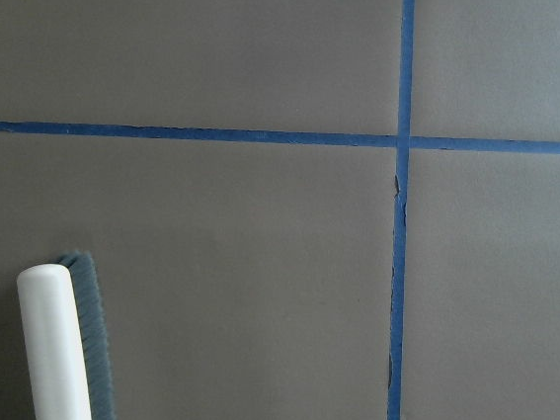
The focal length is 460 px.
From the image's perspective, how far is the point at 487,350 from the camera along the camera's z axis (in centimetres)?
37.6

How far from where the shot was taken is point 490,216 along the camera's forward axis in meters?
0.378

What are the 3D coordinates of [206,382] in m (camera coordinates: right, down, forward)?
(-0.061, 0.143, 0.382)

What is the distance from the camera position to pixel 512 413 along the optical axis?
0.374 metres

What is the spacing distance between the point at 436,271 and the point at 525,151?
125 millimetres

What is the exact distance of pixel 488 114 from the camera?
1.246 feet

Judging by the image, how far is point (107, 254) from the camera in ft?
1.270

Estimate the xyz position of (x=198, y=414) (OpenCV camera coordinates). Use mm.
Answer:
(-68, 169, 382)

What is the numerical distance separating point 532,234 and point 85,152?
1.252 ft

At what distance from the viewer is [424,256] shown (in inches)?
14.92

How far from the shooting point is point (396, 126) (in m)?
0.382

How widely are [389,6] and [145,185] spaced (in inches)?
10.10

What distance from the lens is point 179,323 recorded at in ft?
1.260

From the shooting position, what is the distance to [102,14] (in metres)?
0.391

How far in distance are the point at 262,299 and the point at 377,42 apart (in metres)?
0.237

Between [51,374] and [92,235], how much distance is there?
0.113m

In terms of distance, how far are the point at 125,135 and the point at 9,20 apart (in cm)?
14.6

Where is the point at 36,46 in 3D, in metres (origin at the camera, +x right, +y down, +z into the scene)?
(-0.211, -0.141, 0.393)
